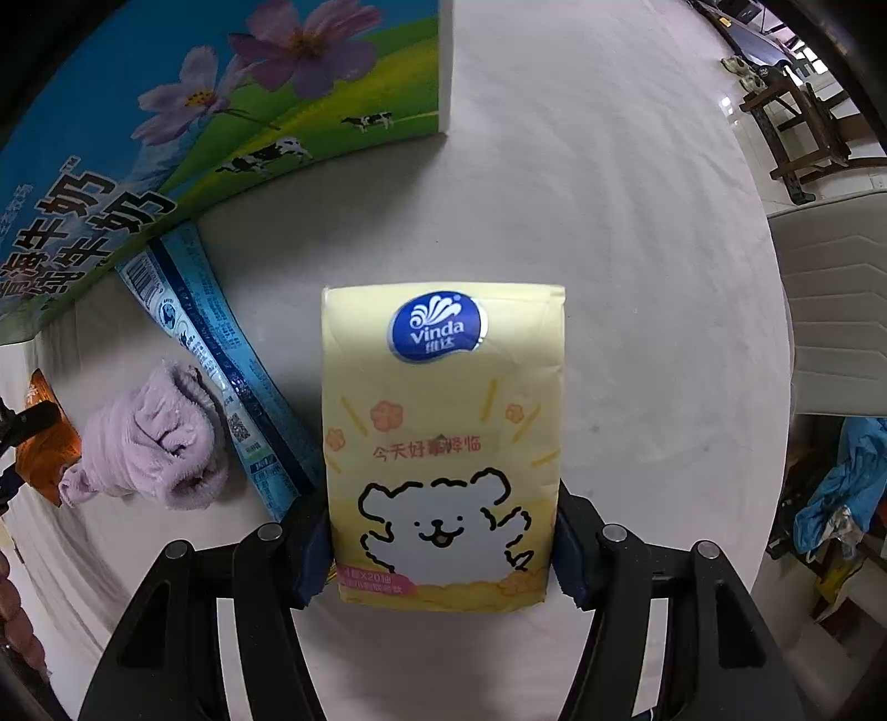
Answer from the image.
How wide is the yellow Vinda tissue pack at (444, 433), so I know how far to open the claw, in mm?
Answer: 57mm
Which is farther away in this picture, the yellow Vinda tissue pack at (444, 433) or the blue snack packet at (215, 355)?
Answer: The blue snack packet
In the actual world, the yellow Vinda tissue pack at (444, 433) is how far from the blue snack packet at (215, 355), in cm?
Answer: 9.5cm
